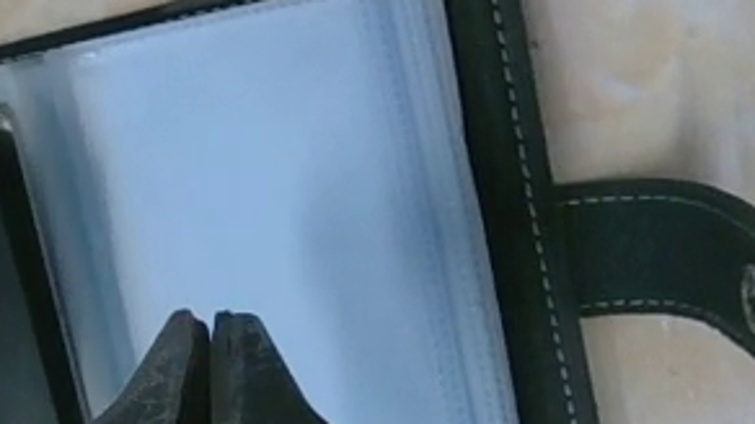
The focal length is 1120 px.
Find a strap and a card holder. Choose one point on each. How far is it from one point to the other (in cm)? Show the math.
Strap: pixel (678, 252), depth ≈ 16.2 cm
Card holder: pixel (608, 246), depth ≈ 16.8 cm
Gap in the image plane ≈ 0.8 cm
Depth gap = 16.8 - 16.2 = 0.6 cm
Straight-line distance = sqrt(gap in the image plane^2 + depth gap^2) = sqrt(0.8^2 + 0.6^2) = 1.0 cm
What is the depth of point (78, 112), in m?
0.19
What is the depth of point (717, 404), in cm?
17.4
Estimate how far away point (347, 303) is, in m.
0.18
